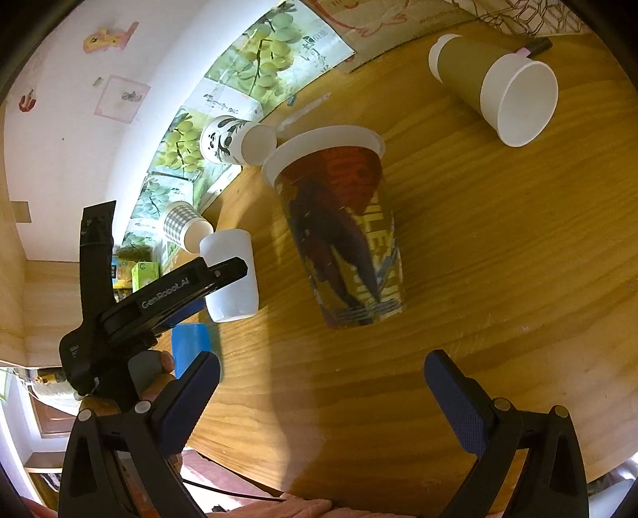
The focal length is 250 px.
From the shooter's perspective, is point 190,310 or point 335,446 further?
point 190,310

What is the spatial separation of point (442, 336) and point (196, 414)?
15.5 centimetres

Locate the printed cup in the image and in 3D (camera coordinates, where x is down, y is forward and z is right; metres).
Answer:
(343, 235), at (-0.024, 0.130, 0.011)

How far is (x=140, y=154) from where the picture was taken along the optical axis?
282 millimetres

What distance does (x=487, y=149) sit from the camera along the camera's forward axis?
131 millimetres

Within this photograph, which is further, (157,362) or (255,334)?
(255,334)

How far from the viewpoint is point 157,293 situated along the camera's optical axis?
0.413 ft

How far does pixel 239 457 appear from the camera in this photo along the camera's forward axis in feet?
1.017

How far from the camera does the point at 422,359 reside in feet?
0.535

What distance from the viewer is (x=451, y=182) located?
0.151 m

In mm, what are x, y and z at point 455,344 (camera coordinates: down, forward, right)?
(44, 149, 92)

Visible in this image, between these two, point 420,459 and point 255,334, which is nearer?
point 420,459

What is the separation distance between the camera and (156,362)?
0.453 feet

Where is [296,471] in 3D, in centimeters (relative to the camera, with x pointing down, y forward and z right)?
(23.5, 23.5, -3.3)

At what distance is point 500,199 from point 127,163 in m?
0.500

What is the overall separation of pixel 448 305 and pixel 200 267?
0.169 m

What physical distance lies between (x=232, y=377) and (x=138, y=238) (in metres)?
0.464

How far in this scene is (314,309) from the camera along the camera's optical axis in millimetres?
222
